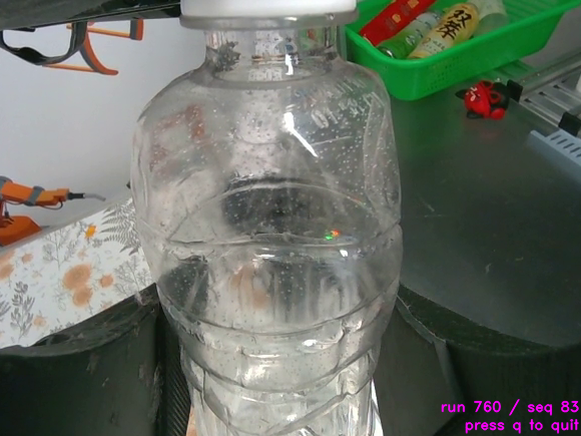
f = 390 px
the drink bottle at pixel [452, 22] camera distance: 27.3 inches.
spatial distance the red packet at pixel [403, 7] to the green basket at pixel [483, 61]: 7.2 inches.
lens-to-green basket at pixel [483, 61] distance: 27.0 inches.
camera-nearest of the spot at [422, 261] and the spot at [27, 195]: The spot at [422, 261].
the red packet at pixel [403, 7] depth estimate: 29.2 inches.
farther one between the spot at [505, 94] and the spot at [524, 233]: The spot at [505, 94].
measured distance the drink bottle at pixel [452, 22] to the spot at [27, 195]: 31.9 inches.
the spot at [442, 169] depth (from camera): 23.5 inches.
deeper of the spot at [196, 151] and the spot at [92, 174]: The spot at [92, 174].
